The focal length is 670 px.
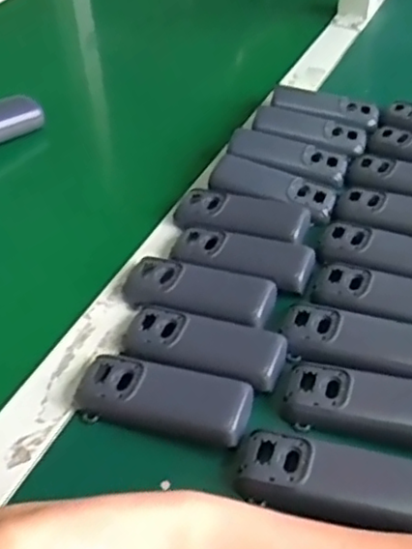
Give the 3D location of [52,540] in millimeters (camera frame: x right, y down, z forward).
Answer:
(-60, 105, 281)

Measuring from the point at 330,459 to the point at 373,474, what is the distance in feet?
0.081

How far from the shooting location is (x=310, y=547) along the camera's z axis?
1.000 feet

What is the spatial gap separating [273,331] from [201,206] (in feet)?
0.444

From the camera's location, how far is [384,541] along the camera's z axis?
1.008 feet

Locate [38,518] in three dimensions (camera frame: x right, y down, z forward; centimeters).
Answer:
(-6.6, 9.7, 28.4)

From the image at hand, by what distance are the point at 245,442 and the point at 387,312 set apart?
135 mm

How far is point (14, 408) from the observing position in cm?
42.7

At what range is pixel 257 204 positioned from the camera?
53.0cm

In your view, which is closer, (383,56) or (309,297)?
(309,297)

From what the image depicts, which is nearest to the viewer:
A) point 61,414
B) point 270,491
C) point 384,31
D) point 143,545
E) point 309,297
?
point 143,545

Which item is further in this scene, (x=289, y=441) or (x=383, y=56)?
(x=383, y=56)

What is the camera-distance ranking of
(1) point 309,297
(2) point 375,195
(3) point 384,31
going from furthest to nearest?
1. (3) point 384,31
2. (2) point 375,195
3. (1) point 309,297

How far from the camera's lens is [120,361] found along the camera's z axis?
43.3 centimetres

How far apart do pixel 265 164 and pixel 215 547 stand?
34.4 centimetres

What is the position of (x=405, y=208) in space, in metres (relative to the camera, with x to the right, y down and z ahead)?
(0.161, -0.053, 0.528)

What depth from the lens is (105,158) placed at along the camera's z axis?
3.789 feet

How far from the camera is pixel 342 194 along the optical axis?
1.795 feet

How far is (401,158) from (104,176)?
0.680m

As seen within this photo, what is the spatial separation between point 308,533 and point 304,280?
0.651ft

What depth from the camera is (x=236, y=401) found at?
40.3 centimetres

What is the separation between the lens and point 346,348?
0.434 meters
